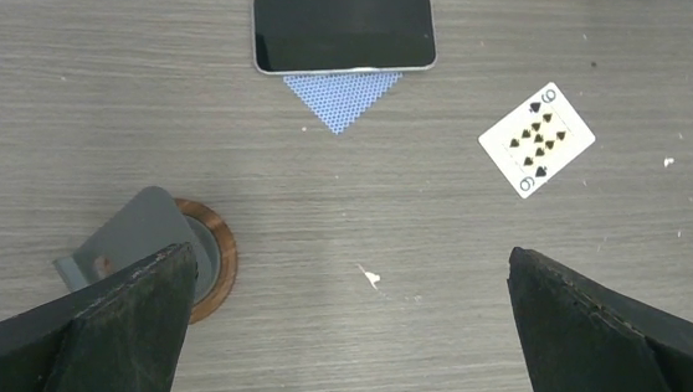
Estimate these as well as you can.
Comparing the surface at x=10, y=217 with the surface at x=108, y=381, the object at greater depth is the surface at x=10, y=217.
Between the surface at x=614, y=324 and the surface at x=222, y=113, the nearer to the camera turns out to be the surface at x=614, y=324.
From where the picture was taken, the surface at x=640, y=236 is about 44.6 cm away.
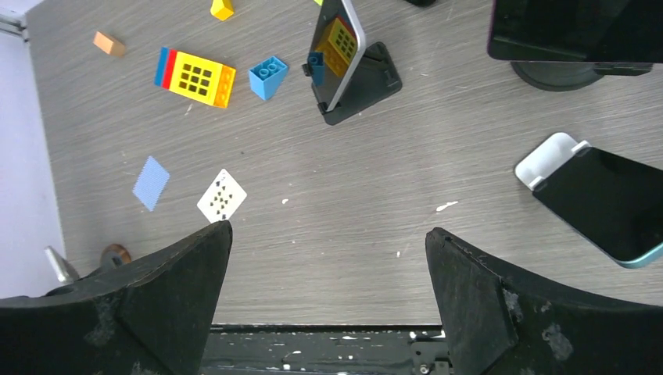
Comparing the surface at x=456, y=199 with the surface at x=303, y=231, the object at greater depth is the surface at x=303, y=231.
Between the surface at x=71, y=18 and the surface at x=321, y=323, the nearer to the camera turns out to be the surface at x=321, y=323.
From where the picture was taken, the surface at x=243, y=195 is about 54.3 cm away.
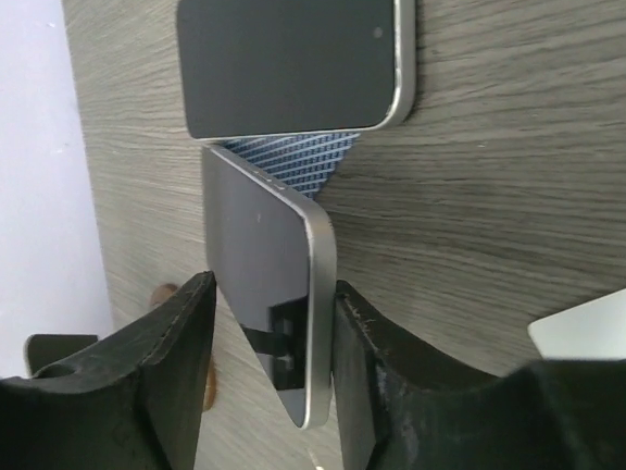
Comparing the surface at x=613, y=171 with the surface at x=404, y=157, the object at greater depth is the surface at x=404, y=157.
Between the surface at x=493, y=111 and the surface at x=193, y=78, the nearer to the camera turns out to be the surface at x=493, y=111.
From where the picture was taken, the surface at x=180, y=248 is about 30.0 cm away.
